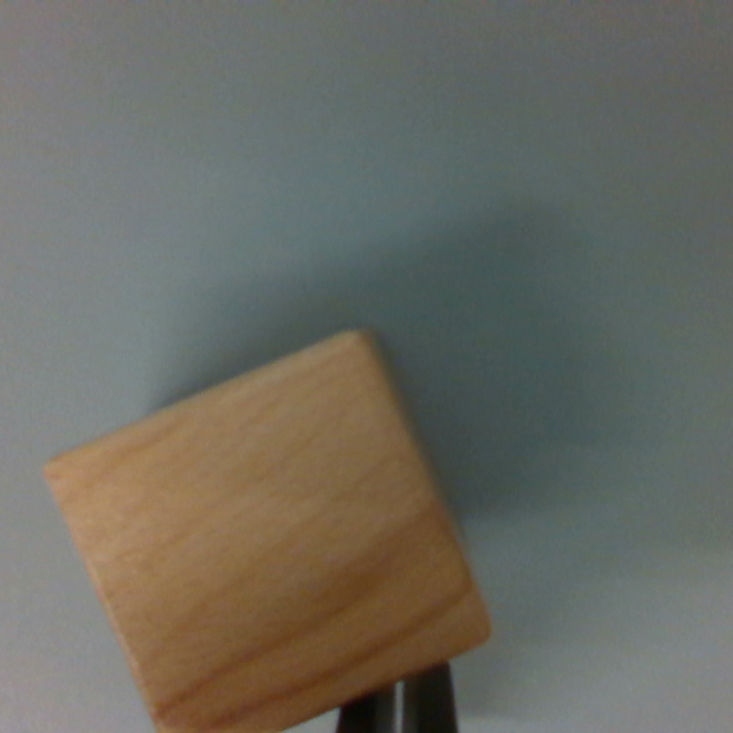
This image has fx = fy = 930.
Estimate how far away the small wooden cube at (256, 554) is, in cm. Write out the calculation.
Real size ≈ 4.3 cm
Edges: (110, 618), (433, 478)
Size in pixels = sqrt((433 - 110)^2 + (618 - 478)^2) = 352 px
Depth = focal length * real size / size in pixels = 930 * 4.3 / 352 = 11.4 cm
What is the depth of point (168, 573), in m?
0.116
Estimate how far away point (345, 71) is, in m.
0.156
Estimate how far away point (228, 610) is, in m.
0.116
